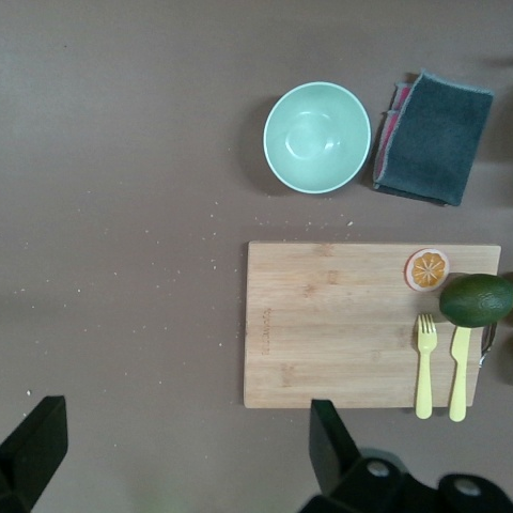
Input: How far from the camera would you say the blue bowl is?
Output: 490 millimetres or so.
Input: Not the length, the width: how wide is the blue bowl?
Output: I'd say 118 millimetres.
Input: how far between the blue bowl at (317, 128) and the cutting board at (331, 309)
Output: Just about 231 millimetres.
